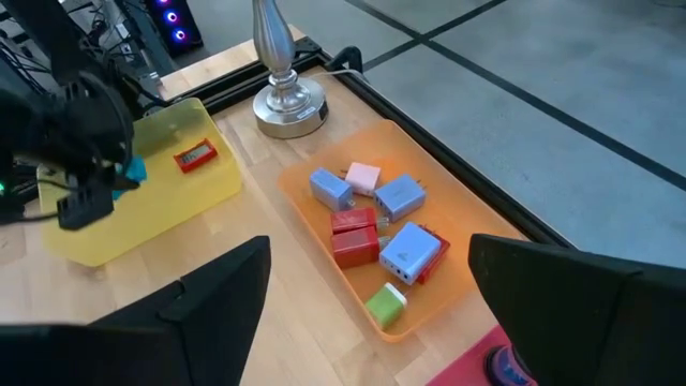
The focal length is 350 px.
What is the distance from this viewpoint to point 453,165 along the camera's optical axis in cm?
50.5

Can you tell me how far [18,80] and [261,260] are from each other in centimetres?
227.9

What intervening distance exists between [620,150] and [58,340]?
2.03 meters

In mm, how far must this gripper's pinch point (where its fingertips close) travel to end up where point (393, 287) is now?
295

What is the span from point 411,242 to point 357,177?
13.8 centimetres

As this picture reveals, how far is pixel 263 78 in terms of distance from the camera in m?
0.68

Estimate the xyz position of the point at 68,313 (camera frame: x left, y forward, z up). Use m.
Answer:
(0.347, 0.439, -0.156)

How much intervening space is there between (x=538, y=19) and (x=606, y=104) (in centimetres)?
87.6

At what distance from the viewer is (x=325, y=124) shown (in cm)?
60.5

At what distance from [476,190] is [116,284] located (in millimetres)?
504

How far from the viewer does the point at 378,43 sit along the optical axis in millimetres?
2297

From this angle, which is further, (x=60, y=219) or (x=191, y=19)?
(x=191, y=19)

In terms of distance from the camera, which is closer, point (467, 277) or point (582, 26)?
point (467, 277)

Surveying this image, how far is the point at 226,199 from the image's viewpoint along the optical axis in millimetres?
527

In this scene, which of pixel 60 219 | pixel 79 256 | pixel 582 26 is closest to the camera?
pixel 60 219

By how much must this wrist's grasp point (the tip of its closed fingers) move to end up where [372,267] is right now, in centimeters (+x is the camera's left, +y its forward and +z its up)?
(-2.9, 32.6, -7.7)

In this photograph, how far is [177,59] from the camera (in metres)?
2.33

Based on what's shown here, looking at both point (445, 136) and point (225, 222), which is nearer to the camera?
point (225, 222)

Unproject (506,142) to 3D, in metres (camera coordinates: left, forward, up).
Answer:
(-0.800, 1.674, 0.238)

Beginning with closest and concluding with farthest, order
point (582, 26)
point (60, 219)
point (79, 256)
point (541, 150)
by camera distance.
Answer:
point (60, 219)
point (79, 256)
point (541, 150)
point (582, 26)

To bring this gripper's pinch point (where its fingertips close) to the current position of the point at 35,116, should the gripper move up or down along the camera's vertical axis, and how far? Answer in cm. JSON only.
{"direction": "up", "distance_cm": 9.0}

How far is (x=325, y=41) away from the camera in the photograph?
7.792 ft

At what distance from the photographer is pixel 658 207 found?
54.44 inches

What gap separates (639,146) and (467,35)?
1187 mm

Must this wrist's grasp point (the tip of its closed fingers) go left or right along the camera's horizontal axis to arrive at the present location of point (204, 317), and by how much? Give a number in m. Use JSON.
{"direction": "left", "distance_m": 0.037}

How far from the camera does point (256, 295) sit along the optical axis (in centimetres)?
9.3

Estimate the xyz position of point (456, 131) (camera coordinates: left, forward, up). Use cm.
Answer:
(-57.8, 174.4, 30.1)
